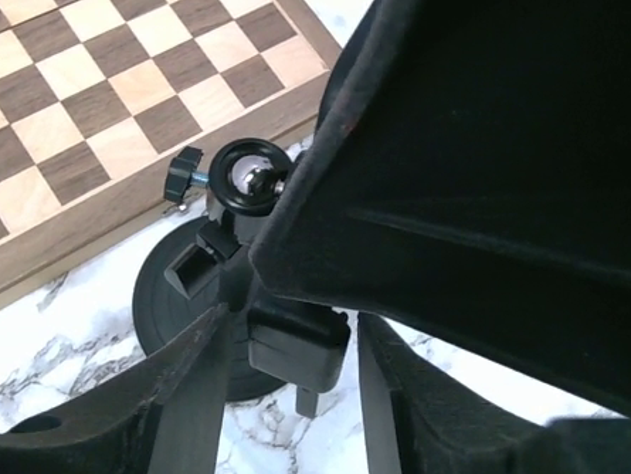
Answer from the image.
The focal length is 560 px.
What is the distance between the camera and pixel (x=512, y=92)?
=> Estimated at 6.3 centimetres.
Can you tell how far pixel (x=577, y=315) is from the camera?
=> Roughly 7.8 centimetres from the viewpoint.
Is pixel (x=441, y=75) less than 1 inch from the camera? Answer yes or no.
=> No.
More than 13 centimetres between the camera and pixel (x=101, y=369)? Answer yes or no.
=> Yes.
